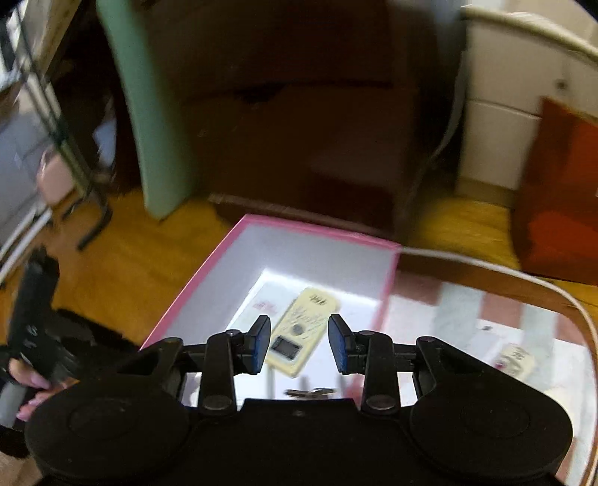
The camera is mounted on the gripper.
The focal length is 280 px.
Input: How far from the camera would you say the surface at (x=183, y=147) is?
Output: 56.3 cm
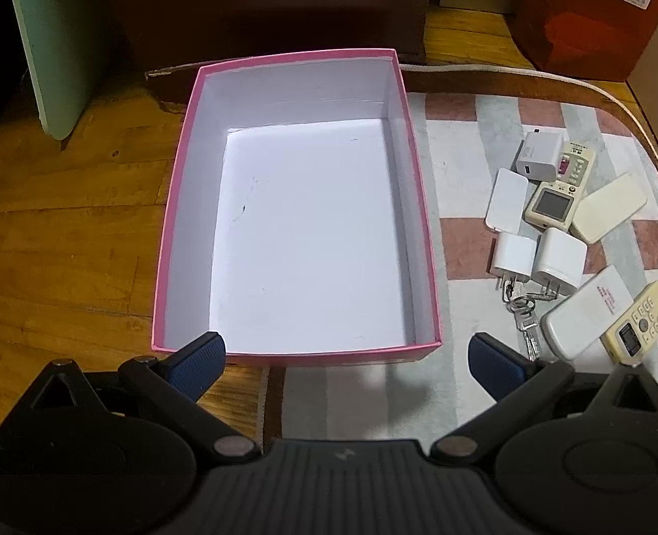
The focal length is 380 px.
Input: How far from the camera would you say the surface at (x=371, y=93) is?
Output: 38.1 cm
